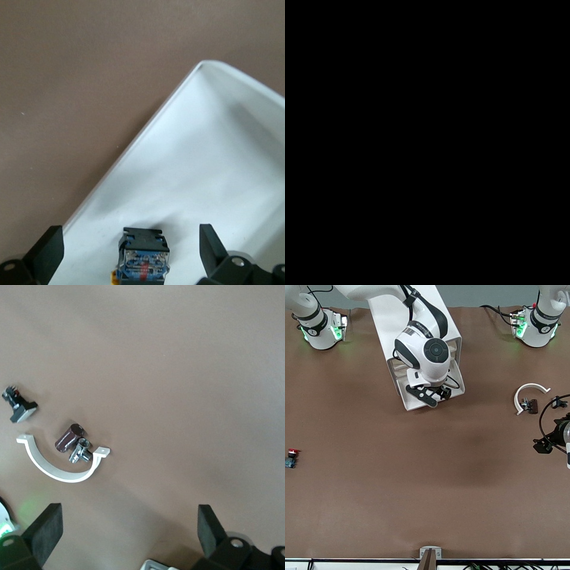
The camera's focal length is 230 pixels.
<question>Please find the distance between the button at x=143, y=254 and the gripper's fingertips. (Unit: inches)</question>
<answer>0.8</answer>
